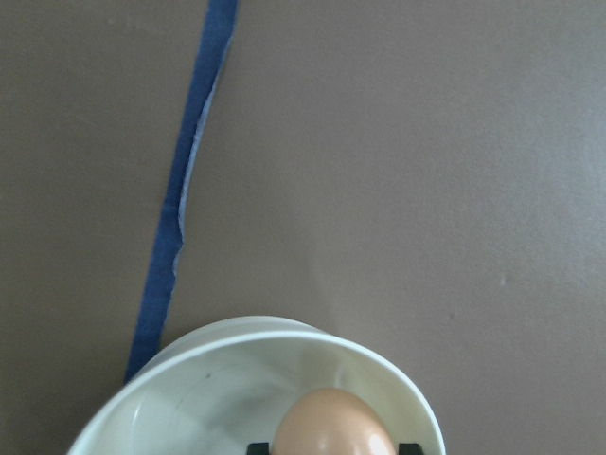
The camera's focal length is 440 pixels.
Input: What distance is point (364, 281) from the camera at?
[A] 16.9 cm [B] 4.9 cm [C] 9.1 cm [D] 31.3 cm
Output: [A] 16.9 cm
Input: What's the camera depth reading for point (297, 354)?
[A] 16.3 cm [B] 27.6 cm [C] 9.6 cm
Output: [A] 16.3 cm
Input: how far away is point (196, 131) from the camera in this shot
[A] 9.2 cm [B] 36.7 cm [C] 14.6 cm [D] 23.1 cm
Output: [C] 14.6 cm
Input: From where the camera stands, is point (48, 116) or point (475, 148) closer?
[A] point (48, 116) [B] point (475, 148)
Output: [A] point (48, 116)
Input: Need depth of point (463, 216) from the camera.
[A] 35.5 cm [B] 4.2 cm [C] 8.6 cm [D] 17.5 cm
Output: [D] 17.5 cm
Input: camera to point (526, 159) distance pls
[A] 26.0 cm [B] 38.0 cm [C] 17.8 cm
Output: [C] 17.8 cm
